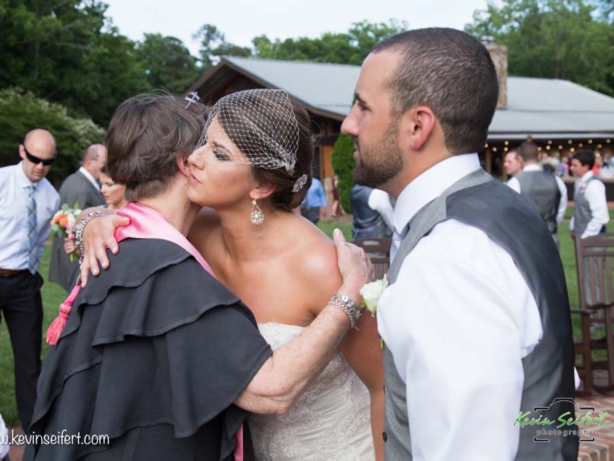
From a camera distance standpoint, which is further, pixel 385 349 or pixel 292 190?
pixel 292 190

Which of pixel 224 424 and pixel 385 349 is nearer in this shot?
pixel 385 349

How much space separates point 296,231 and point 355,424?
0.84m

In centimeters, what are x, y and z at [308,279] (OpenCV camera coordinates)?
(1, 19, 249)

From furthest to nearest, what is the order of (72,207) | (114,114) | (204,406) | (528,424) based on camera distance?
(72,207)
(114,114)
(204,406)
(528,424)

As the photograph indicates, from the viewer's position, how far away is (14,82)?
35241 millimetres

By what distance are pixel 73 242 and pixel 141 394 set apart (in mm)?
2915

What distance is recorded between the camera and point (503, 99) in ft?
107

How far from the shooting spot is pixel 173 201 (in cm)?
236

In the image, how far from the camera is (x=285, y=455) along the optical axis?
8.61 ft

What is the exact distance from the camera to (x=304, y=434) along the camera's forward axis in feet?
8.61

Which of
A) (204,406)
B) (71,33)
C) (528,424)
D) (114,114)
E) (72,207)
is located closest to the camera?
(528,424)

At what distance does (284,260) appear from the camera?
2578 mm

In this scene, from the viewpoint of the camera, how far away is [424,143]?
1716 millimetres

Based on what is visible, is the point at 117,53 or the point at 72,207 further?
the point at 117,53

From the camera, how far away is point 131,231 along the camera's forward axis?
7.29 ft

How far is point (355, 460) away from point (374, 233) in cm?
586

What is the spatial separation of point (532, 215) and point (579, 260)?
200 inches

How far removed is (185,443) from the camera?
205cm

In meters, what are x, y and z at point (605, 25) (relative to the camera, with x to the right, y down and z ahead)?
(27.68, -18.99, 61.41)

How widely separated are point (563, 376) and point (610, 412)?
344 centimetres

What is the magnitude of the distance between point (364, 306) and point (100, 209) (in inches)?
91.7

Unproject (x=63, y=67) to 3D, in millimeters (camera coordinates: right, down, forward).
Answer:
(-14251, -9553, 38653)
